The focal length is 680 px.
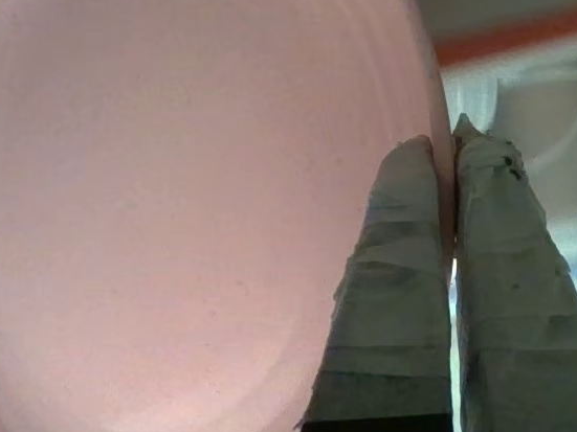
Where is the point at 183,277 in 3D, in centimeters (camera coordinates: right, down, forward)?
(-2.8, 1.7, 19.1)

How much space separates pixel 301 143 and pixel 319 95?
0.014 meters

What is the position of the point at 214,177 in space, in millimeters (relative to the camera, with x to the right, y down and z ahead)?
(-19, -10, 186)

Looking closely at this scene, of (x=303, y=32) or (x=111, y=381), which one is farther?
(x=111, y=381)

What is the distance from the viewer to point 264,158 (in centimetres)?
17.8

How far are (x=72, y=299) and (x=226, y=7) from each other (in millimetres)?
96

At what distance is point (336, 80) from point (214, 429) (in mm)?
99

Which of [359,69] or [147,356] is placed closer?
[359,69]

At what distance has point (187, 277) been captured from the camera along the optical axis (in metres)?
0.190

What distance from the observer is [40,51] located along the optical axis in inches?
8.00

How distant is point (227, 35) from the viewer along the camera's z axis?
0.581 feet

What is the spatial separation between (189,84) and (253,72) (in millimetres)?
20

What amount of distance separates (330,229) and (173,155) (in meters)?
0.052

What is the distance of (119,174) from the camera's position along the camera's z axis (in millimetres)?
199

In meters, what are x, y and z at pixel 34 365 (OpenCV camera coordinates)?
(-0.073, 0.044, 0.211)

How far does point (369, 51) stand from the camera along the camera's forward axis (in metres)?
0.153

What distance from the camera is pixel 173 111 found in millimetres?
189

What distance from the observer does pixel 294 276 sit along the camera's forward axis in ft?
0.580

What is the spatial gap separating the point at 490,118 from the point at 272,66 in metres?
0.270

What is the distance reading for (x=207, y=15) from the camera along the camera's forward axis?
0.179 metres

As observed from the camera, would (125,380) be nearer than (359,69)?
No
